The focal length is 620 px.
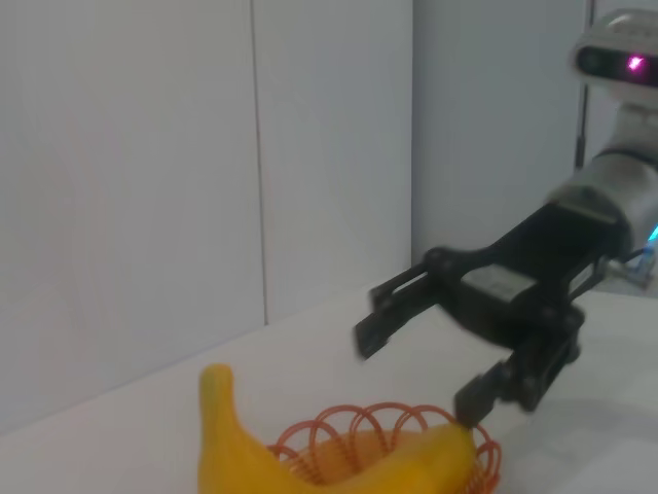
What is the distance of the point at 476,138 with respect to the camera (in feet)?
2.95

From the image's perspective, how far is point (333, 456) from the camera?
376 mm

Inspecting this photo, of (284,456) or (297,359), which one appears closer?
(284,456)

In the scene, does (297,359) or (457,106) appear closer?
(297,359)

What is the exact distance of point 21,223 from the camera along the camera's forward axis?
0.46m

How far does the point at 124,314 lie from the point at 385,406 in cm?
25.5

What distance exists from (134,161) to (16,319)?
0.16m

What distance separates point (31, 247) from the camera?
47.0 centimetres

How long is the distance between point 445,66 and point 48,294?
2.104 ft

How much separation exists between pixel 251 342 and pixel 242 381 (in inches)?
3.94

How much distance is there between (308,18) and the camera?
27.49 inches

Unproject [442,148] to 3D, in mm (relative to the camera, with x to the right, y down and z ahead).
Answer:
(178, -150, 929)

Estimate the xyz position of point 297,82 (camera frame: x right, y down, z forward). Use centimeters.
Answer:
(-2.7, -18.5, 69.6)

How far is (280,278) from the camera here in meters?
0.72

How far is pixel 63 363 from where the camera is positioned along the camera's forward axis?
1.669 feet

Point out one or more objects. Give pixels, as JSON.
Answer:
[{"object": "banana", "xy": [242, 464]}, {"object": "basket", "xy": [360, 430]}]

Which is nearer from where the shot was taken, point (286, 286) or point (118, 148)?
point (118, 148)

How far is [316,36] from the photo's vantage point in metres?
0.71
